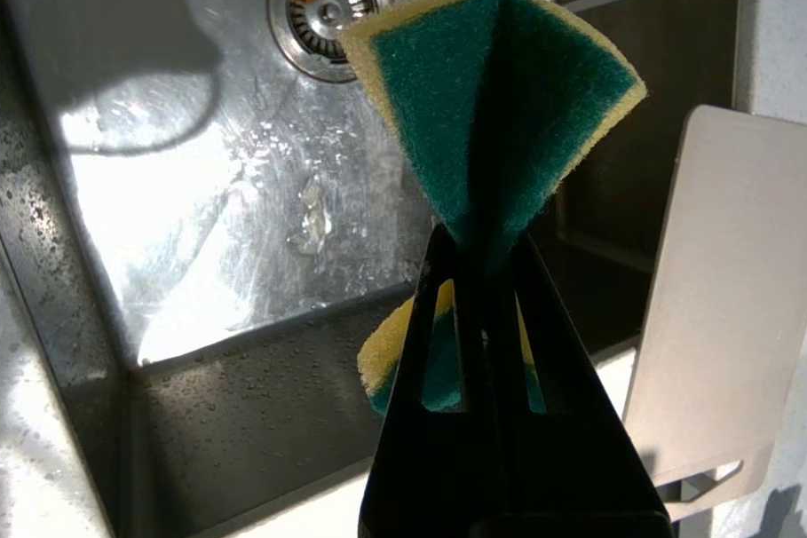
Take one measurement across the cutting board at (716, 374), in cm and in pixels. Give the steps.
Real size ~ 37.0 cm
Edge pixels: (683, 519), (775, 119)
Size in the image = sqrt((775 - 683)**2 + (519 - 119)**2) = 410 px
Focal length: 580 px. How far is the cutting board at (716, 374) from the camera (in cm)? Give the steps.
Depth = focal length * real size / size in the image = 580 * 37.0 / 410 = 52.3 cm
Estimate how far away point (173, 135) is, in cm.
45.3
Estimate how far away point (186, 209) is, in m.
0.470
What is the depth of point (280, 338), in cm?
51.8
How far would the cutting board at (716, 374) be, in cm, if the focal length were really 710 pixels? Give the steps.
Depth = focal length * real size / size in the image = 710 * 37.0 / 410 = 64.1 cm
